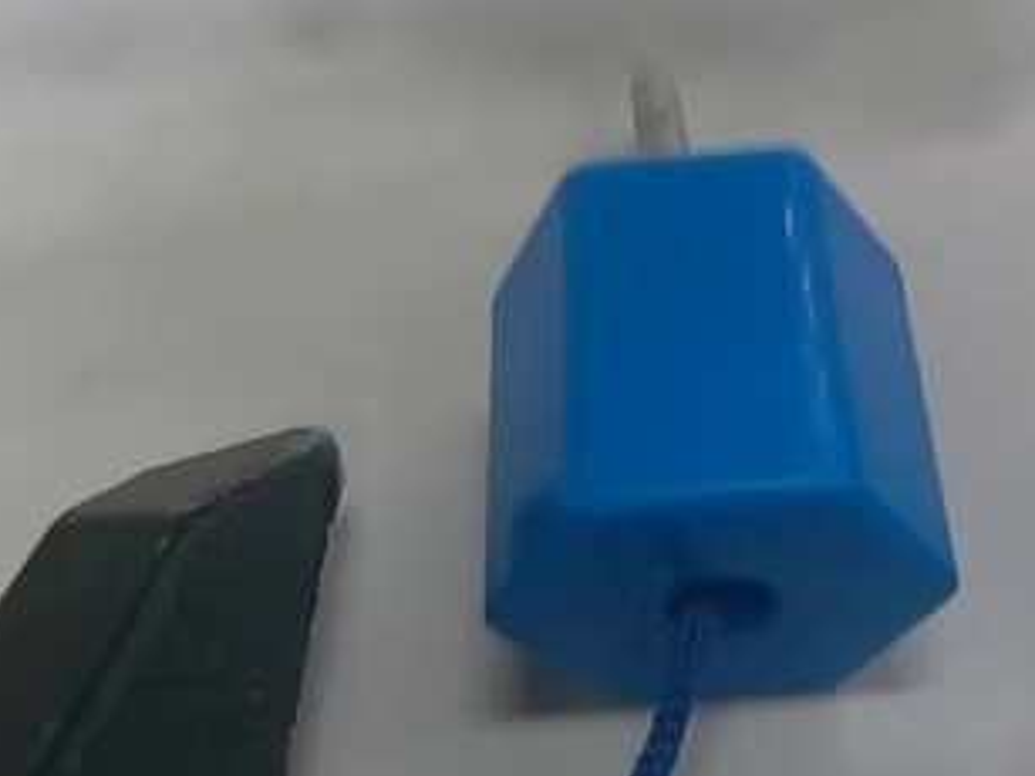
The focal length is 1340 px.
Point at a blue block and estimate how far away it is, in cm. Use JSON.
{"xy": [709, 420], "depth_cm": 8.2}
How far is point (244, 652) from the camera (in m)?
0.081
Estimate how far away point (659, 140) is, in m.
0.135
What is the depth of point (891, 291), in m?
0.100
